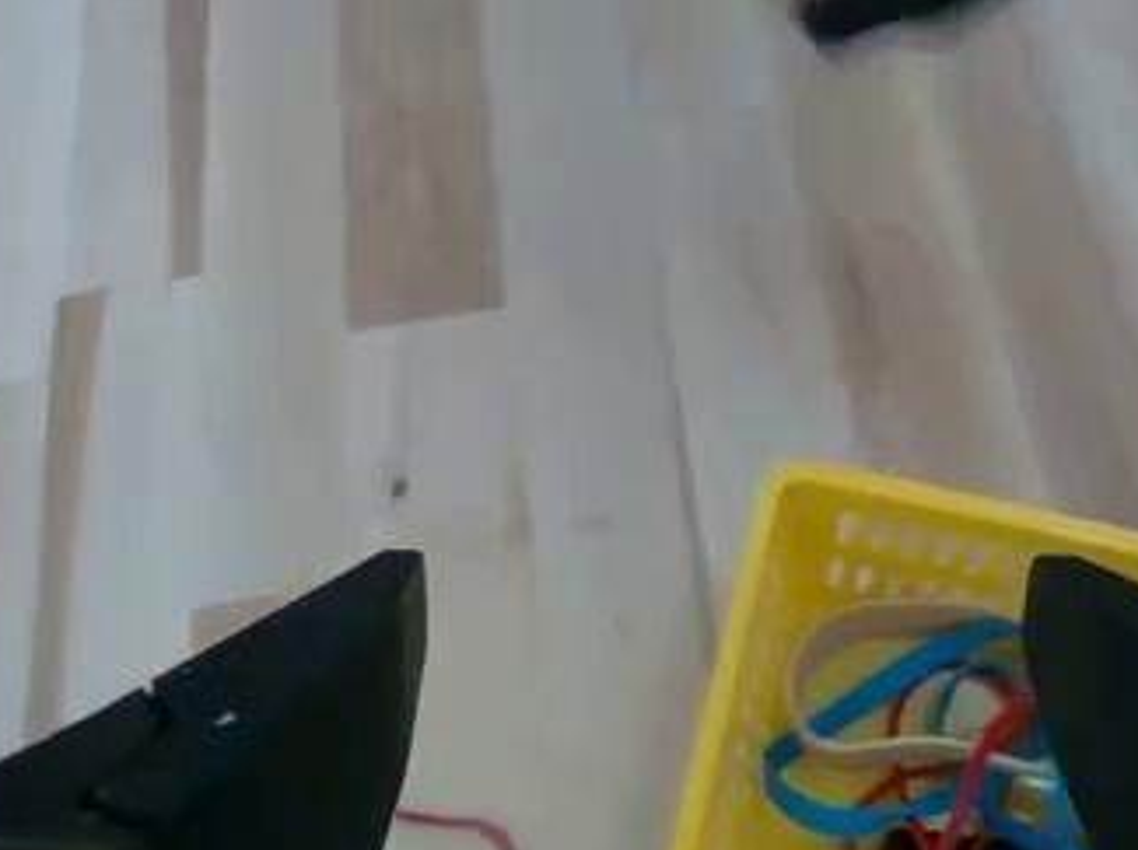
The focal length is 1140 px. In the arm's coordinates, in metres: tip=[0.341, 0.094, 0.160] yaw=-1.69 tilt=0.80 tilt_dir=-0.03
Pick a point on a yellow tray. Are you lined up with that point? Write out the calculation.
Yellow tray: at (866, 536)
Where the gripper would land if lowered straight down: (734, 766)
Offset right in the picture ~ 0.030 m
Offset up in the picture ~ 0.049 m
Picture right, in the arm's axes = (cos(yaw), sin(yaw)) = (cos(-1.69), sin(-1.69)) = (-0.119, -0.993)
Picture up, in the arm's axes = (-sin(yaw), cos(yaw)) = (0.993, -0.119)
Move = offset right * picture right + offset up * picture up = 0.030 * (-0.119, -0.993) + 0.049 * (0.993, -0.119) = (0.045, -0.036) m
Goal = tip + move = (0.341, 0.094) + (0.045, -0.036) = (0.386, 0.058) m
Distance to move = sqrt(0.045**2 + (-0.036)**2) = 0.058 m
Lined up (within 0.02 m)? 0.058 >= 0.02, so no
